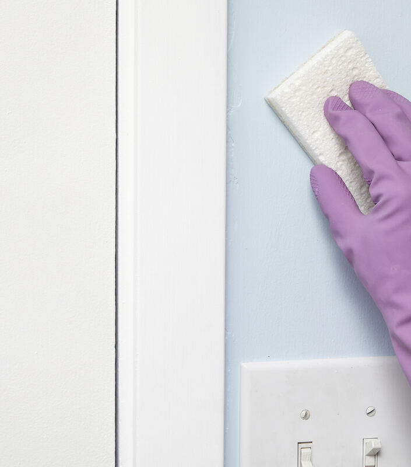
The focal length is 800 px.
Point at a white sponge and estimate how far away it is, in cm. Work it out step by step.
Location: (311, 103)
Edges: (323, 46), (365, 213)
Apparent size = √((365 - 323)² + (213 - 46)²) = 172 px
Physical size ≈ 11.8 cm
Depth = focal length × physical size / apparent size = 800 × 11.8 / 172 = 54.9 cm
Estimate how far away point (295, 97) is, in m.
0.542
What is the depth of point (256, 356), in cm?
55.3
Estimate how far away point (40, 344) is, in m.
0.541
